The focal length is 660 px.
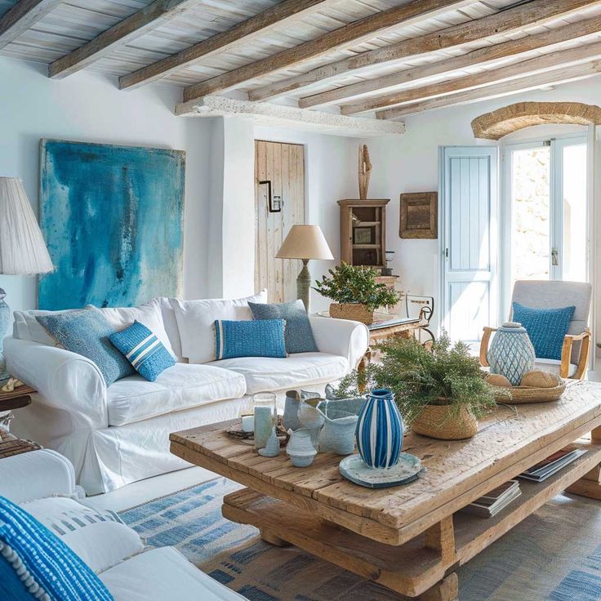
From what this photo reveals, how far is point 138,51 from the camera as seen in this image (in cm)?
460

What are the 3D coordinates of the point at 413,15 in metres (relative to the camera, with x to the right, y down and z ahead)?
(0.61, -1.54, 3.57)

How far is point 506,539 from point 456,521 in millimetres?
470

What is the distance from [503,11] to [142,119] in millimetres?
2973

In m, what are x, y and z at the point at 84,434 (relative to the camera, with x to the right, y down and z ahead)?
(-1.03, 0.64, 3.14)

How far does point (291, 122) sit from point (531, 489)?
4.47m

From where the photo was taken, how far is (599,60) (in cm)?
519

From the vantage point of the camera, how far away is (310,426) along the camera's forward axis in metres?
2.34

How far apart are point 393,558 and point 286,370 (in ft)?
6.73

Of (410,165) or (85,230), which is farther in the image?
(410,165)

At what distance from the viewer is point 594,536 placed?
2648 mm

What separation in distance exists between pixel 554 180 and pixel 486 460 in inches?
177

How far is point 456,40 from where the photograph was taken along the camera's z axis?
412 centimetres

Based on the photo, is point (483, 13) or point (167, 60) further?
point (167, 60)

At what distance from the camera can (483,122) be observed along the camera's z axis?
6.29 meters

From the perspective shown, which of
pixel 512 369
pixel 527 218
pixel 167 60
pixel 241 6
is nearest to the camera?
pixel 512 369

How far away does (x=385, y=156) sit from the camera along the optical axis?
24.0 feet

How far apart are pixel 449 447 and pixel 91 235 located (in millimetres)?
3699

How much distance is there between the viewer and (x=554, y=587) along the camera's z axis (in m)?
2.27

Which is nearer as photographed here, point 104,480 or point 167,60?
point 104,480

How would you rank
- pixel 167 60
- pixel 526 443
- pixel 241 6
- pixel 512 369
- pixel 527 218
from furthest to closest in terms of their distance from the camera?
pixel 527 218 → pixel 167 60 → pixel 241 6 → pixel 512 369 → pixel 526 443

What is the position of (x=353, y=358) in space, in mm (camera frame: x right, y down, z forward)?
(365, 398, 4492)

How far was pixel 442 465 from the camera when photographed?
2.15 m
